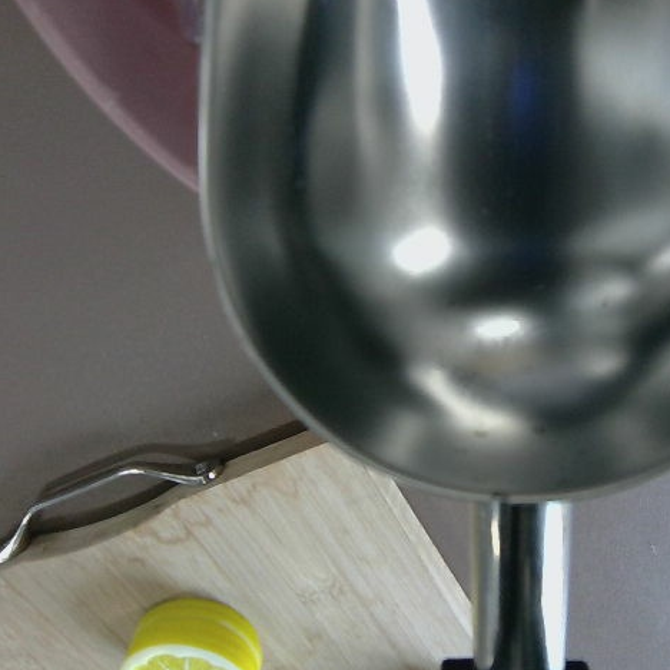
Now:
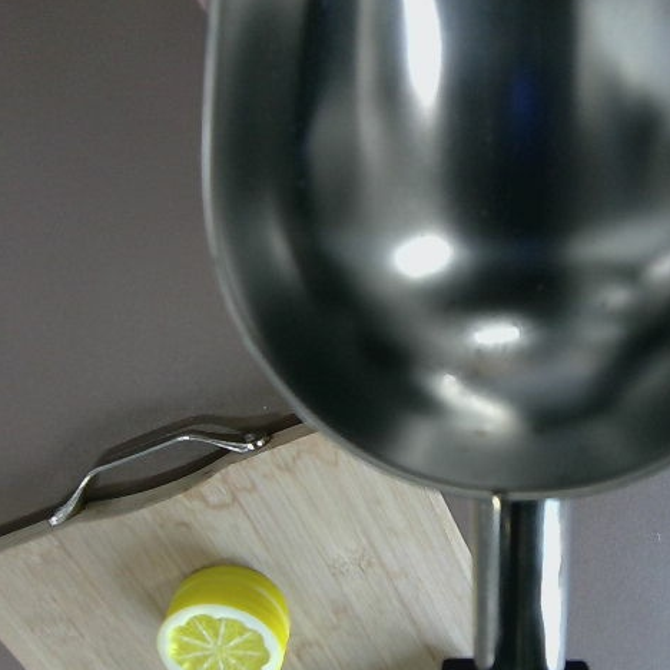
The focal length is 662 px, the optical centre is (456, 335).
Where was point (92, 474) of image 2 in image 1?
[33, 511]
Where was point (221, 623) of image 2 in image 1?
[184, 661]
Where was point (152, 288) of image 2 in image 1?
[73, 312]
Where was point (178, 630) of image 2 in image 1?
[140, 669]
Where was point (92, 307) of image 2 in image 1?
[9, 335]
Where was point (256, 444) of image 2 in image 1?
[208, 476]
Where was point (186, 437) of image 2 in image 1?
[130, 470]
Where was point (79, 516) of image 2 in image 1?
[24, 553]
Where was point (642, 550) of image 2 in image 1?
[635, 562]
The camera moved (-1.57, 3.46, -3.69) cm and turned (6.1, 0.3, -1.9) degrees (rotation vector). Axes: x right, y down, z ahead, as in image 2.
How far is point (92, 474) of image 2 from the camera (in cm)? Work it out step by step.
Match in image 1: (33, 511)
Lens distortion: small
Without the rotation = (33, 511) rotated by (-6.1, -0.3, 1.9) degrees = (7, 575)
Disparity in y = 575 - 474 = 101 px
Pixels from centre = 575 - 335 = 240 px
Depth = (focal length * move down - pixels from centre * move ahead) / disparity = (662 * 3.46 - 240 * (-3.69)) / 101 = (2290.52 - (-885.6)) / 101 = 3176.12 / 101 = 31.4 cm
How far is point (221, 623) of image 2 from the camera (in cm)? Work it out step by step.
Match in image 1: (184, 661)
Lens distortion: small
Without the rotation = (184, 661) rotated by (-6.1, -0.3, 1.9) degrees = (151, 745)
Disparity in y = 745 - 623 = 122 px
Pixels from centre = 745 - 335 = 410 px
Depth = (focal length * move down - pixels from centre * move ahead) / disparity = (662 * 3.46 - 410 * (-3.69)) / 122 = (2290.52 - (-1512.9)) / 122 = 3803.42 / 122 = 31.2 cm
